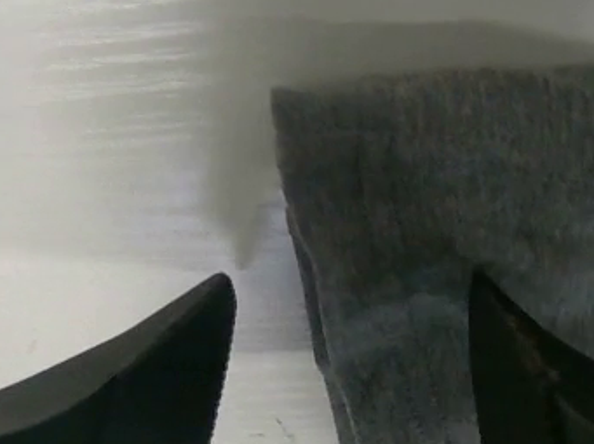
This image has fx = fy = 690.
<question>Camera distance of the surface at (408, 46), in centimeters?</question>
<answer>I'd estimate 13.0 cm.</answer>
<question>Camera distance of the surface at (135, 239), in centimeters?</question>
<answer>I'd estimate 16.0 cm.</answer>
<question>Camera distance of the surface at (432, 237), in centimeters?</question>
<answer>I'd estimate 14.8 cm.</answer>
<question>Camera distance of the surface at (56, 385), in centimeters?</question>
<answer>I'd estimate 9.1 cm.</answer>
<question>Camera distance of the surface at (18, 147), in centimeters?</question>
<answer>I'd estimate 15.0 cm.</answer>
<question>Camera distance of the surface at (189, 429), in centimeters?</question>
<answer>I'd estimate 11.9 cm.</answer>
